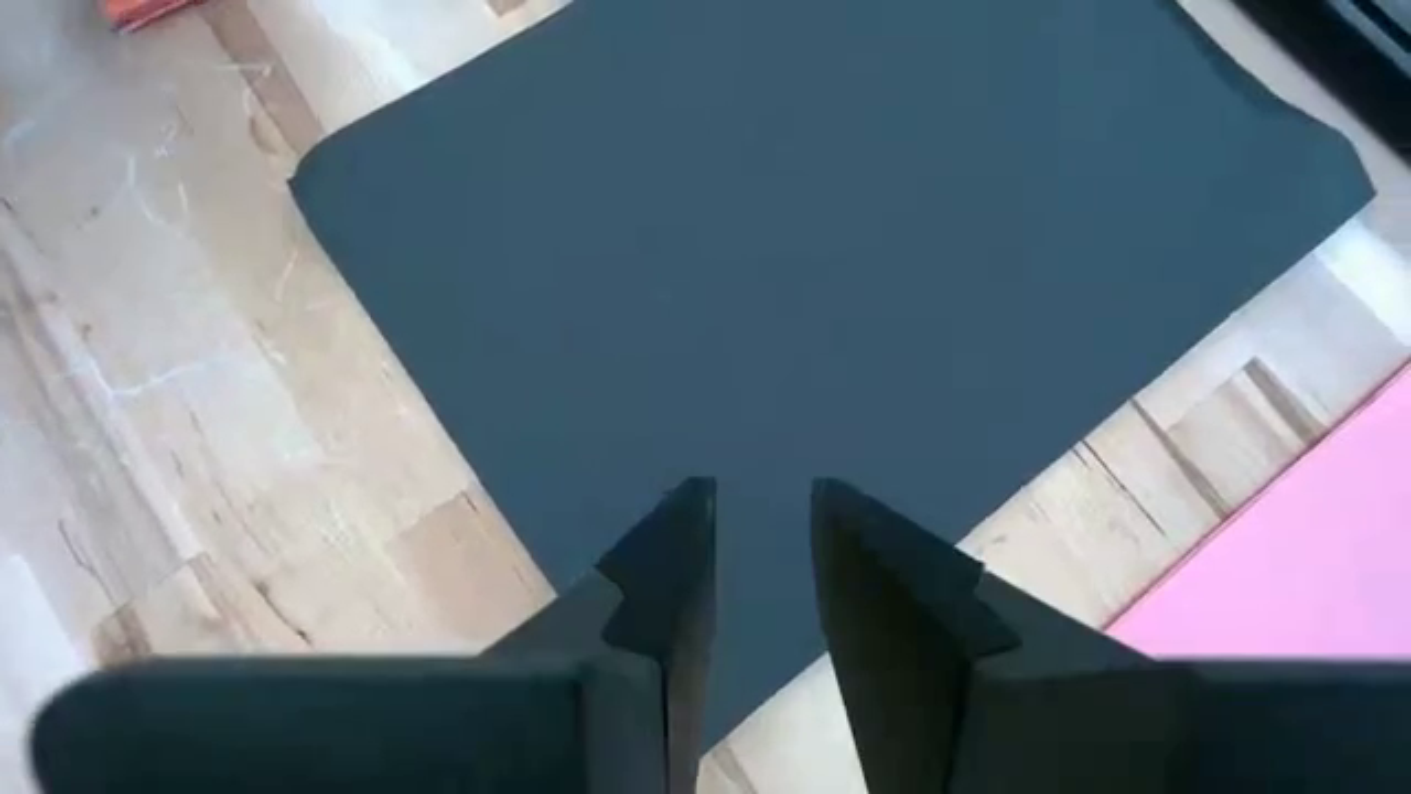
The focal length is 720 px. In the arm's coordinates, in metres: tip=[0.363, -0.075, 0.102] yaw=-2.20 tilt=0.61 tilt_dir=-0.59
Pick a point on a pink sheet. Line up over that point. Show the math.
Pink sheet: at (1290, 587)
Spot straight below the gripper: (748, 549)
Offset right in the picture ≈ 0.166 m
Offset up in the picture ≈ -0.011 m
Picture right, in the arm's axes = (cos(yaw), sin(yaw)) = (cos(-2.20), sin(-2.20)) = (-0.589, -0.808)
Picture up, in the arm's axes = (-sin(yaw), cos(yaw)) = (0.808, -0.589)
Move = offset right · picture right + offset up · picture up = 0.166 · (-0.589, -0.808) + (-0.011) · (0.808, -0.589) = (-0.107, -0.128) m
New position = tip + move = (0.363, -0.075) + (-0.107, -0.128) = (0.256, -0.203) m
Length of the move = √((-0.107)² + (-0.128)²) = 0.167 m
Lined up before the move (within 0.02 m)? 0.167 ≥ 0.02, so no
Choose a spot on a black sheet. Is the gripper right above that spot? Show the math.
Black sheet: at (781, 241)
Spot straight below the gripper: (748, 549)
Offset right in the picture ≈ 0.012 m
Offset up in the picture ≈ 0.102 m
Picture right, in the arm's axes = (cos(yaw), sin(yaw)) = (cos(-2.20), sin(-2.20)) = (-0.589, -0.808)
Picture up, in the arm's axes = (-sin(yaw), cos(yaw)) = (0.808, -0.589)
Move = offset right · picture right + offset up · picture up = 0.012 · (-0.589, -0.808) + 0.102 · (0.808, -0.589) = (0.075, -0.070) m
New position = tip + move = (0.363, -0.075) + (0.075, -0.070) = (0.438, -0.145) m
Length of the move = √(0.075² + (-0.070)²) = 0.103 m
Lined up (within 0.02 m)? 0.103 ≥ 0.02, so no
